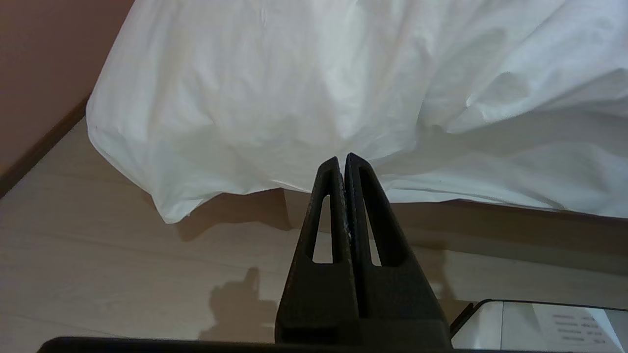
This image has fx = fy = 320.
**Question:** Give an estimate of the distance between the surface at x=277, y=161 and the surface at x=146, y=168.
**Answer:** Around 19.5 cm

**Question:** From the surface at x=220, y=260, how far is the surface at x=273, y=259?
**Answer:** Around 13.2 cm

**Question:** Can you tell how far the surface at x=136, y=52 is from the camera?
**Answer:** Around 44.1 cm

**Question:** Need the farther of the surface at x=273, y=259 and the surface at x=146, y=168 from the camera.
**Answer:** The surface at x=273, y=259

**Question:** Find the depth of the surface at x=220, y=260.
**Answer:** Around 78.7 cm

